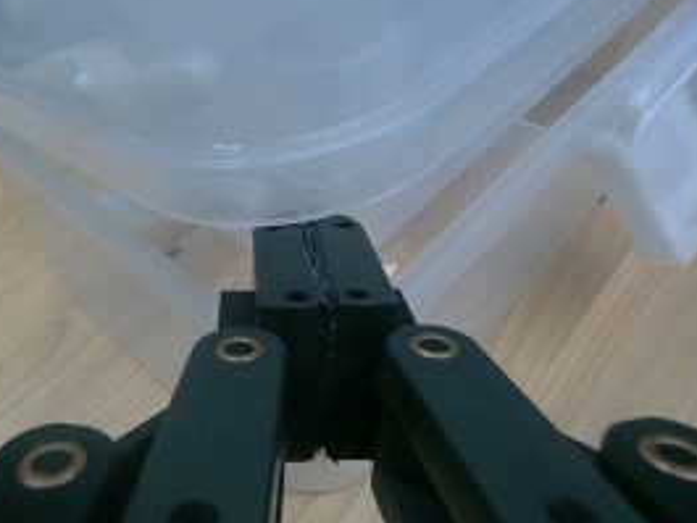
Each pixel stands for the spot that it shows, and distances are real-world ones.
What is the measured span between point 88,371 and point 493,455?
0.20 meters

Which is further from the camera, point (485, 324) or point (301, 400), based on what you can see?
point (485, 324)

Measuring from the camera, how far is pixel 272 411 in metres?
0.07

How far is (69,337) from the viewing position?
0.764 ft

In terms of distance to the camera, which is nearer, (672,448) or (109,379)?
(672,448)

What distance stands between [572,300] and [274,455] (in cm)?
21.9

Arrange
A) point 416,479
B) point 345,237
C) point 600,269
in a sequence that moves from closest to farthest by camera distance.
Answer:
point 416,479
point 345,237
point 600,269

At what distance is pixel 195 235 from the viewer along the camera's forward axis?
276 millimetres

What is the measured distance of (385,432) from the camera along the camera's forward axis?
8.4 centimetres

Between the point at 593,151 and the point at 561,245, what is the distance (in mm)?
90

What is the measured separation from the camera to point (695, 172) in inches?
8.59

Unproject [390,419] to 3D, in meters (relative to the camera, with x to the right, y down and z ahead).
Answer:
(0.006, 0.022, 0.082)

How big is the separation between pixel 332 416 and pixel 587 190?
0.21 meters

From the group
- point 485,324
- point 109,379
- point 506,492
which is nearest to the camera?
point 506,492

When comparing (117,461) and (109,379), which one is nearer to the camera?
(117,461)

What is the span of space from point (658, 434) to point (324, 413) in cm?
4.5

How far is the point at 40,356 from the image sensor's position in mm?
225

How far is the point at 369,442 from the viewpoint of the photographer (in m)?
0.09

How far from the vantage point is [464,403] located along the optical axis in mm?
69

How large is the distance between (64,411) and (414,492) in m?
0.18

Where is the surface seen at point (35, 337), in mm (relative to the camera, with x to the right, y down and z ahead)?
(-137, 33, 232)

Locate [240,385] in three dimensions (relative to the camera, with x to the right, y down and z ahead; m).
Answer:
(-0.014, 0.015, 0.070)

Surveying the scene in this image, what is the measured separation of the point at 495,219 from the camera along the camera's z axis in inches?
6.48
